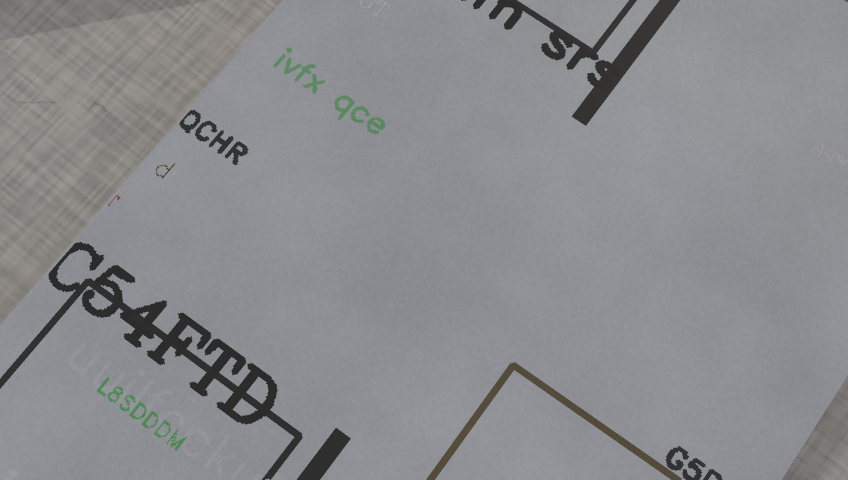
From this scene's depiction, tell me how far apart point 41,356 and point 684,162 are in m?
0.140

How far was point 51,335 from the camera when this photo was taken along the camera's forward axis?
0.280 meters

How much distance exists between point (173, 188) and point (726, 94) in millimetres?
121

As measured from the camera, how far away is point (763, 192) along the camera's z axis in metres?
0.294

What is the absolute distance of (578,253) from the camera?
28.9 centimetres

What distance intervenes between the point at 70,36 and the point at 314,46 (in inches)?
2.34

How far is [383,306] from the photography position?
0.931 ft

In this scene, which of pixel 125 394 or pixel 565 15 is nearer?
pixel 125 394

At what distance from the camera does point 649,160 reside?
29.6cm

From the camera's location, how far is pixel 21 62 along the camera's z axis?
0.316 metres

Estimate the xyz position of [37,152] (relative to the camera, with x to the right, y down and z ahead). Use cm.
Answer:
(-8.6, -2.0, 30.9)

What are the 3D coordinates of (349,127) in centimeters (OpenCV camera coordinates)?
(-1.6, -2.4, 29.7)

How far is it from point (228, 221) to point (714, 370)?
0.105m

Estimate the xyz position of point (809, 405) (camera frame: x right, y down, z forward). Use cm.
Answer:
(7.8, 3.3, 27.9)

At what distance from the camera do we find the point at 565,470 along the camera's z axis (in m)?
0.273

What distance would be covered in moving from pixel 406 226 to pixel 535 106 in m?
0.040

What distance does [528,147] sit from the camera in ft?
0.973

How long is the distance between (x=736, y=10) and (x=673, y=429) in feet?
0.318

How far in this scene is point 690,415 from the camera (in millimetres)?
278

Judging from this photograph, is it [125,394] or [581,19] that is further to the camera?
[581,19]
